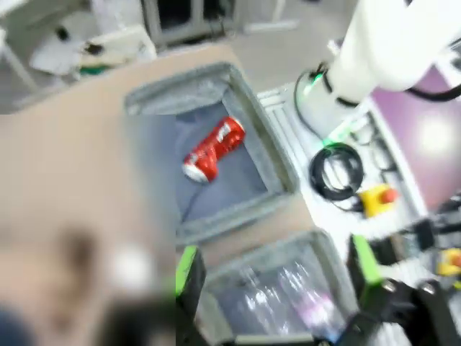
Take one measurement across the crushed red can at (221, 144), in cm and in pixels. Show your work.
Actual size ~ 12.3 cm
Endpoints: (190, 177), (240, 125)
Apparent size = sqrt((240 - 190)**2 + (177 - 125)**2) = 72 px
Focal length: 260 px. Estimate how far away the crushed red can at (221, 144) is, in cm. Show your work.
Distance = focal length * actual size / apparent size = 260 * 12.3 / 72 = 44.4 cm
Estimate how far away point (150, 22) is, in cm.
127.9
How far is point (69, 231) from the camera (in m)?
0.403
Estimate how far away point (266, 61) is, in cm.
161.8
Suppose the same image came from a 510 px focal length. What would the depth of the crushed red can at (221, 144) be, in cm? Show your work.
Distance = focal length * actual size / apparent size = 510 * 12.3 / 72 = 87.1 cm
